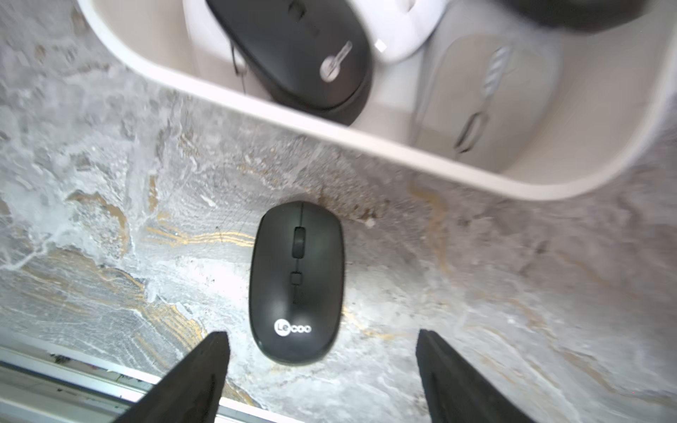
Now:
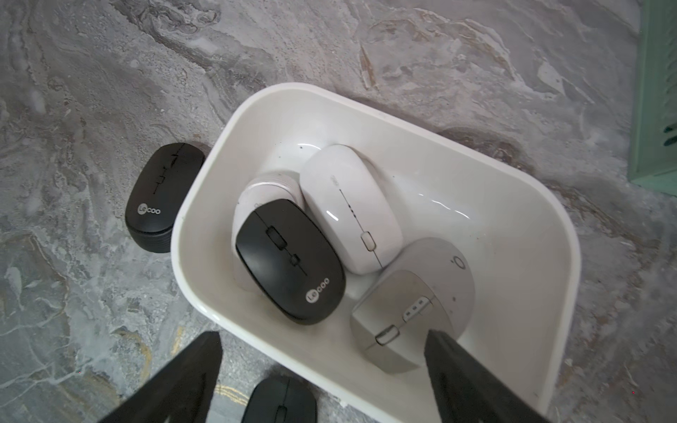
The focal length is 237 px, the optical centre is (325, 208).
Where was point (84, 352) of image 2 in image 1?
[38, 229]
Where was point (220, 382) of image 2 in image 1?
[219, 228]
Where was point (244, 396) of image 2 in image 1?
[251, 237]
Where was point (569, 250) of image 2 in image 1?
out of view
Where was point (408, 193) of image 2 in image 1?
out of view
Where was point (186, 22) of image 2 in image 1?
out of view
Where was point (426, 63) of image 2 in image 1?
out of view
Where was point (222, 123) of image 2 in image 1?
out of view
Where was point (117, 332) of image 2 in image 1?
[72, 198]
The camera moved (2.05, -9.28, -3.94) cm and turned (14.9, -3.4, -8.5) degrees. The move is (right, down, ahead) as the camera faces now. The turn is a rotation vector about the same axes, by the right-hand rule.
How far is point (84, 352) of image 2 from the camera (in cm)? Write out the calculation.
Same point in image 1: (38, 229)
Lens distortion: small, but non-square pixels can throw off triangulation
Depth ≈ 21.1 cm
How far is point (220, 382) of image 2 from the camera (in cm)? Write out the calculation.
Same point in image 1: (219, 228)
Lens distortion: small, but non-square pixels can throw off triangulation
Depth ≈ 20.2 cm
